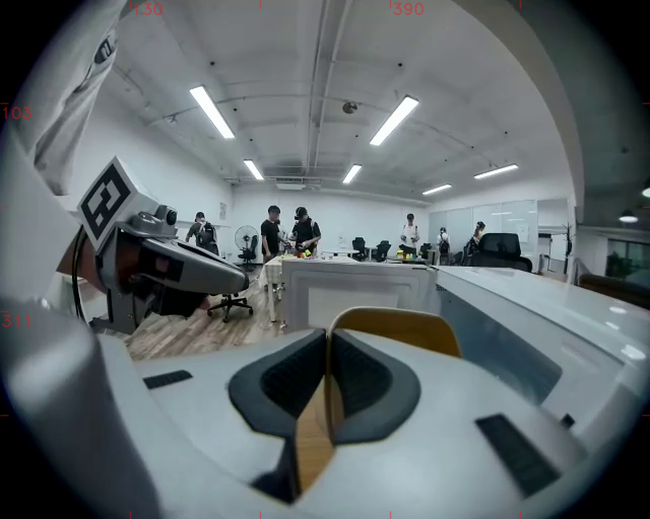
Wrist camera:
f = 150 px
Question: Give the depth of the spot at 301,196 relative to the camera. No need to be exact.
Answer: 4.9 metres

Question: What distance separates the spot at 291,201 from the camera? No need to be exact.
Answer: 4.8 metres

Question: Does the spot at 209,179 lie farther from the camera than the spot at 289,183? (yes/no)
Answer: no

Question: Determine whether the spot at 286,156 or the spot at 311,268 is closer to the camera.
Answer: the spot at 311,268

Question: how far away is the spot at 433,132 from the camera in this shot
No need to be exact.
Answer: 2.4 metres

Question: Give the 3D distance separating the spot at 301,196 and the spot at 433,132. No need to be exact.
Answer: 4.1 metres

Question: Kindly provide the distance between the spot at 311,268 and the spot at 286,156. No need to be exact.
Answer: 4.4 metres

